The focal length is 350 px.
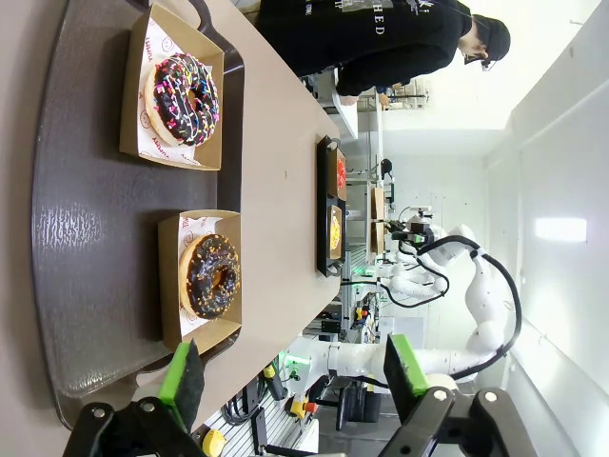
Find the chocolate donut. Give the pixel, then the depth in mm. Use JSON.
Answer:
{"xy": [213, 275], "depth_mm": 358}

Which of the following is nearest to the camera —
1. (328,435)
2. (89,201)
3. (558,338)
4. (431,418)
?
(431,418)

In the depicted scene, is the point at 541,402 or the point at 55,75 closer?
the point at 55,75

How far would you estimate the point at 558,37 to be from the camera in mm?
2330

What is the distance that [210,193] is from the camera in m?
0.41

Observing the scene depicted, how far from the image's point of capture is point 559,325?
94.25 inches

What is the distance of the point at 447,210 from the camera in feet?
14.40

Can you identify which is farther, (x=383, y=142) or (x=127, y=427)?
(x=383, y=142)

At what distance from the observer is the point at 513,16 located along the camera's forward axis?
293.7 cm

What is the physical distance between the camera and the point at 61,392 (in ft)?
0.64

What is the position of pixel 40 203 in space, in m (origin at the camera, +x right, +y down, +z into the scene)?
(-0.184, -0.021, 0.189)

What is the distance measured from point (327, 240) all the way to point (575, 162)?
8.973ft

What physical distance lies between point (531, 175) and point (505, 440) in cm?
402.1

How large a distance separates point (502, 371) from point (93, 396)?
4.39 m

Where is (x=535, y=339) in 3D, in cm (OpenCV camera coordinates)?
(233.2, 107.4, 281.6)

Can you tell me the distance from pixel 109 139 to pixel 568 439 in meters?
3.26

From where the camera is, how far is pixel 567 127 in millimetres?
2349

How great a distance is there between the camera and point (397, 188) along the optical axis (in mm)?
4557
